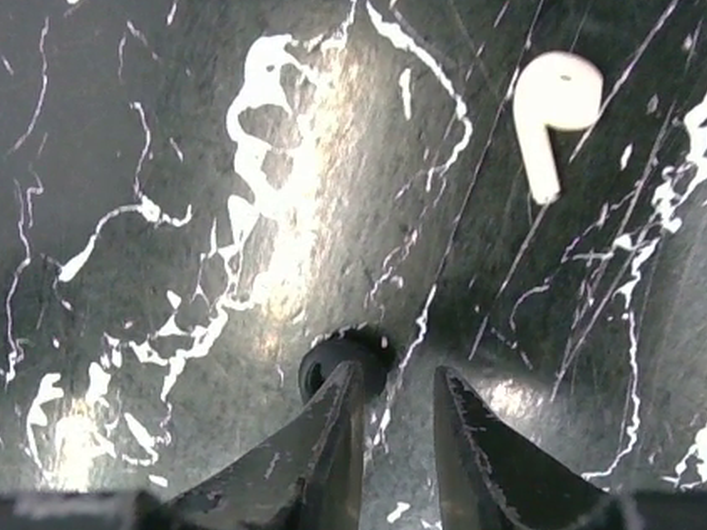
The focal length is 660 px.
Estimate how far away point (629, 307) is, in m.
0.16
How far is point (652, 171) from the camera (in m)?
0.14
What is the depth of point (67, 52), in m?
0.17
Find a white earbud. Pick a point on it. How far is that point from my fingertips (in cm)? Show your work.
Where the fingertips would meet: at (394, 379), depth ≈ 14.9 cm
White earbud: at (560, 86), depth ≈ 13.3 cm
Ahead = object depth − fingertip depth = 13.3 − 14.9 = -1.6 cm
Right of the fingertips ≈ 3.4 cm
Down from the fingertips ≈ -6.2 cm
Straight-line distance = √(ahead² + right² + down²) = √((-1.6)² + 3.4² + (-6.2)²) = 7.2 cm
